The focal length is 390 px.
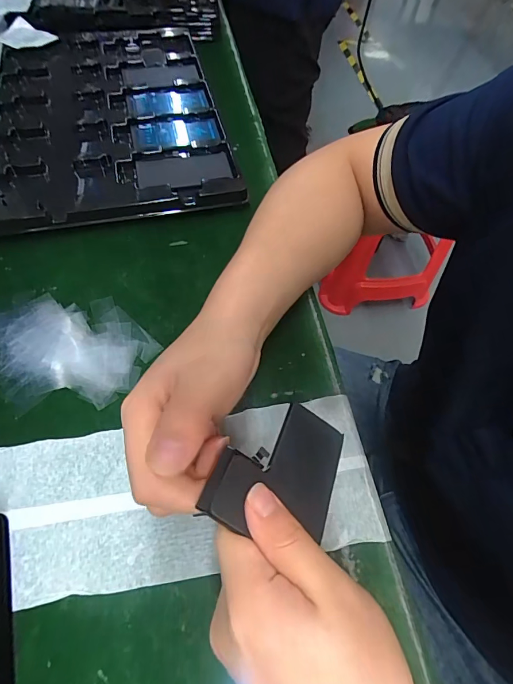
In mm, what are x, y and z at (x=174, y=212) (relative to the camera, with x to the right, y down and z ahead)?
(-72, -115, 346)

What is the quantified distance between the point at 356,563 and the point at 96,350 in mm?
219

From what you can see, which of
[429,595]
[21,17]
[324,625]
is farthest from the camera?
[21,17]

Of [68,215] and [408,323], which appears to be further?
[408,323]

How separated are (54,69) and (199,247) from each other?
0.330 metres

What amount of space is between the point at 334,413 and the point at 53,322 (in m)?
0.218

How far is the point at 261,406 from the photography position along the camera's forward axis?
0.889ft

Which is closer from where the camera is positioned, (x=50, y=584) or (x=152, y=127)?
(x=50, y=584)

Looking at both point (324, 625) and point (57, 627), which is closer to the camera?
point (324, 625)

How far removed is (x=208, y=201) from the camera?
1.145ft

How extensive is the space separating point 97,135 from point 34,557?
1.245ft

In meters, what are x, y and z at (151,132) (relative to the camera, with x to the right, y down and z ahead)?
(-0.108, -0.215, 0.398)

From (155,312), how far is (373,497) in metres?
0.204

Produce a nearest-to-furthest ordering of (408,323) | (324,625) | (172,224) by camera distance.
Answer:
(324,625) → (172,224) → (408,323)

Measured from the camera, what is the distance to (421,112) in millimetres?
272

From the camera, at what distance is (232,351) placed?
0.619 feet

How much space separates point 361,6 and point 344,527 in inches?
107.12

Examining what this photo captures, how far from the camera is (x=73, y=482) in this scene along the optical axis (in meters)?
0.240

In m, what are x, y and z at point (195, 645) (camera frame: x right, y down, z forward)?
(-0.031, 0.156, 0.201)

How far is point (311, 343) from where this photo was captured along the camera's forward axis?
0.297m

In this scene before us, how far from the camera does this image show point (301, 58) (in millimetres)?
691

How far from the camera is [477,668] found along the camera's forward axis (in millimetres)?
367

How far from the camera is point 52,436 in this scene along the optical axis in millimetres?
252
